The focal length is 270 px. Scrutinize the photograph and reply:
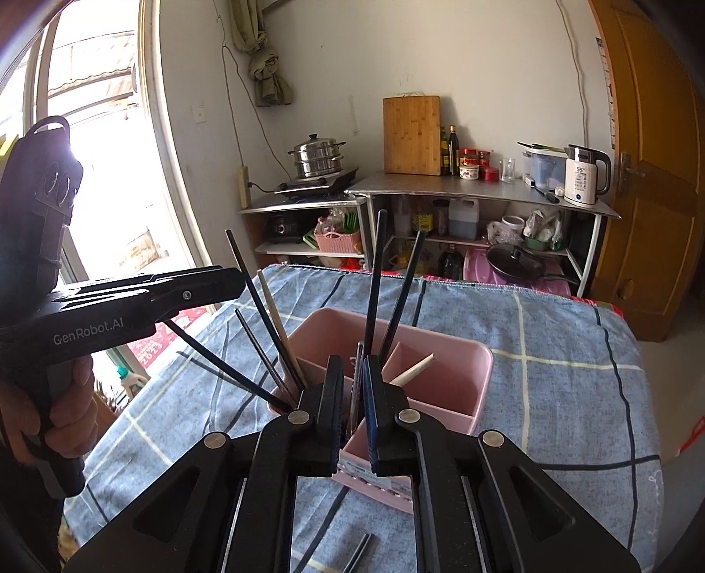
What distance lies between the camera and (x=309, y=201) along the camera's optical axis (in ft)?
3.892

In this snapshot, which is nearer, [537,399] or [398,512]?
[398,512]

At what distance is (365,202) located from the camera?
1.110 metres

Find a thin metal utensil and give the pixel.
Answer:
(358, 366)

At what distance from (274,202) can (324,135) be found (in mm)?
545

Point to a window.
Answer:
(88, 132)

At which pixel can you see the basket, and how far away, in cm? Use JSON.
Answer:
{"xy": [441, 366], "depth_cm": 19.3}

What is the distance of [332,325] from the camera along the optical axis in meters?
0.231

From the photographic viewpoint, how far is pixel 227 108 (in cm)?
108.3

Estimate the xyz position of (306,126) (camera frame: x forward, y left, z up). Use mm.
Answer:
(1415, 268, 1037)

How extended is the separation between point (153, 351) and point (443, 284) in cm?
180.3

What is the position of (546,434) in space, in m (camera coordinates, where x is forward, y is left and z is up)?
(0.207, -0.212, -0.150)

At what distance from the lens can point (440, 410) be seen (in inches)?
6.03

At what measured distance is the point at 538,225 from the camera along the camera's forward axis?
1083 mm

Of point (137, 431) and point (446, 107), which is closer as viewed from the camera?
point (137, 431)

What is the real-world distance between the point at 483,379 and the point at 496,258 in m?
1.117

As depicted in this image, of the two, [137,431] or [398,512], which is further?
[137,431]

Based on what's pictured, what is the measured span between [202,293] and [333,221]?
119.6 cm

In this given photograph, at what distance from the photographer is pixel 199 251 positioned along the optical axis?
1258 millimetres

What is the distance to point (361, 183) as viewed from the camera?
119.0 cm
